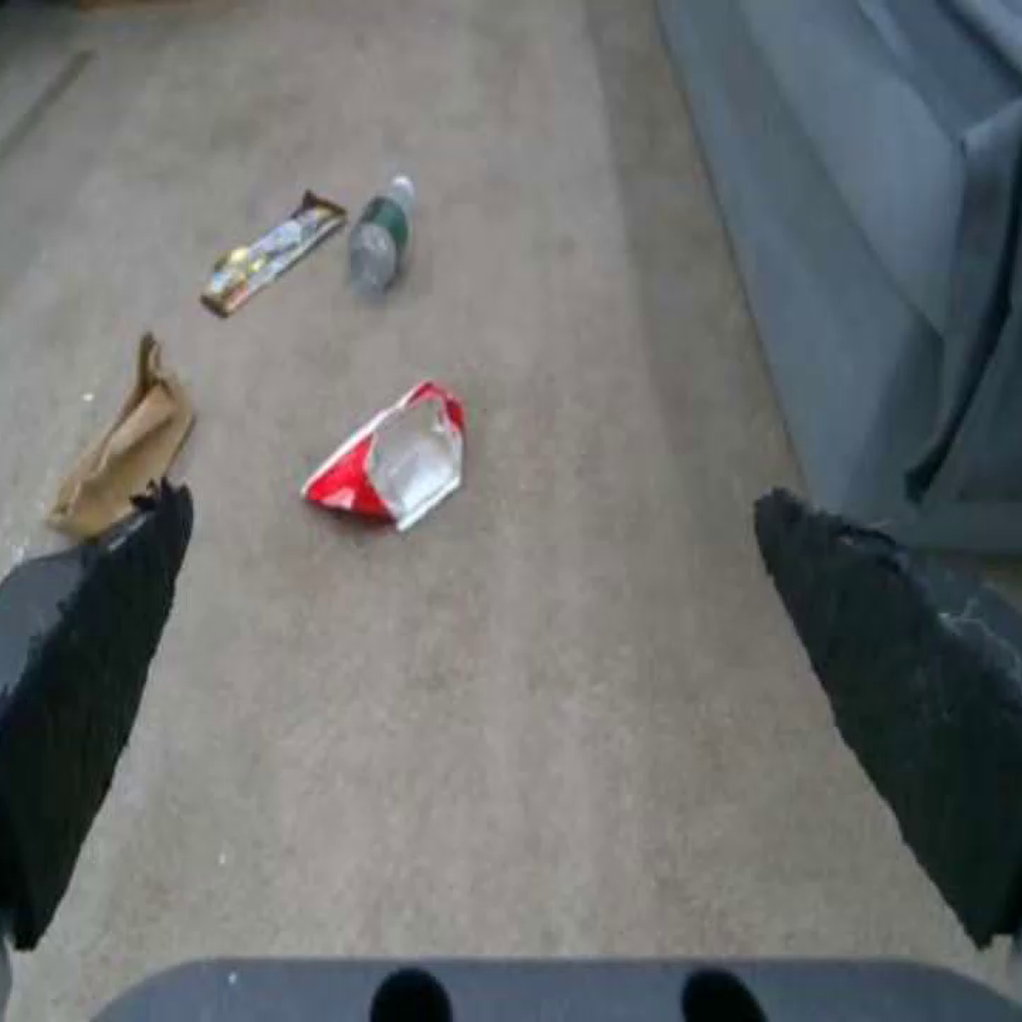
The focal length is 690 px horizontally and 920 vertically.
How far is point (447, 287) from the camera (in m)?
0.818
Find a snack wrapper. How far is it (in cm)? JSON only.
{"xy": [273, 256], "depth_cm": 87.5}
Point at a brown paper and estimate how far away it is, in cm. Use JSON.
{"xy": [125, 440], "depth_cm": 63.4}
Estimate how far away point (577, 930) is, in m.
0.427
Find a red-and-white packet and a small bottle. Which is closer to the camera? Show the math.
Red-and-white packet: at (392, 457), depth ≈ 60.7 cm
Small bottle: at (379, 233), depth ≈ 78.2 cm
Depths: 60.7 < 78.2
Closer: red-and-white packet
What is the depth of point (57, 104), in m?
1.211
